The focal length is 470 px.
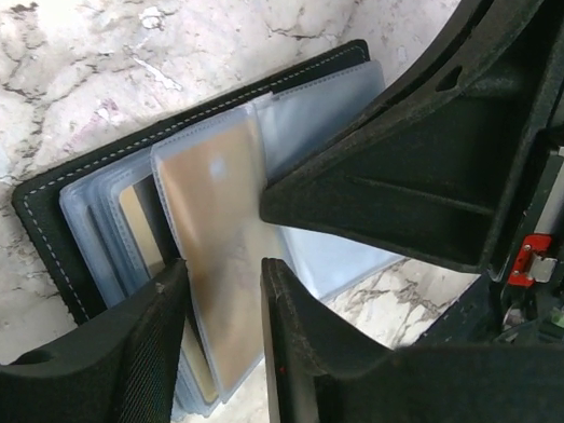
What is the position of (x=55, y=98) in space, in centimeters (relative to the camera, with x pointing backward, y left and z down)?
(-13.4, 6.8, -3.4)

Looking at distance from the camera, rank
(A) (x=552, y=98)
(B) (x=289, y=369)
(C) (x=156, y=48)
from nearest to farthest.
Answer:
(B) (x=289, y=369), (A) (x=552, y=98), (C) (x=156, y=48)

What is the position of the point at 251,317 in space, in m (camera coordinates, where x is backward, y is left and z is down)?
(-0.181, 0.012, 0.041)

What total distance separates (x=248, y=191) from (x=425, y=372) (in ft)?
0.468

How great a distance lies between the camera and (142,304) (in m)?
0.099

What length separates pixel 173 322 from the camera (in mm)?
113

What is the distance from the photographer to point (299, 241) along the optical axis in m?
0.197

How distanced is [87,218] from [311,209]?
0.076m

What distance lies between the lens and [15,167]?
5.14 inches

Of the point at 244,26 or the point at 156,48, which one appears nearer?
the point at 156,48

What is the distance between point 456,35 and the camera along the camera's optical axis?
0.508 ft

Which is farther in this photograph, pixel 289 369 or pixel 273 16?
pixel 273 16

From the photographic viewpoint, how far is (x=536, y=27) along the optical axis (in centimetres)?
12.8

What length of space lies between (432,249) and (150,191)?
0.317 ft

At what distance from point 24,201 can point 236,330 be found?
8.8cm

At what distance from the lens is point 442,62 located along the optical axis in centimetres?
15.9

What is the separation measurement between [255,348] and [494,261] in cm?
9.2

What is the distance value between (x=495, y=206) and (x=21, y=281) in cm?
14.7

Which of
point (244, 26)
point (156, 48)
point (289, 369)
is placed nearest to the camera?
point (289, 369)

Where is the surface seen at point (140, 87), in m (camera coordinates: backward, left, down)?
(-0.151, 0.047, -0.041)

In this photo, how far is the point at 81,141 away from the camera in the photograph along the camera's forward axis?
141 millimetres

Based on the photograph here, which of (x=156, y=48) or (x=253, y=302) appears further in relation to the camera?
(x=253, y=302)

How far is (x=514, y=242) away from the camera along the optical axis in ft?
0.487
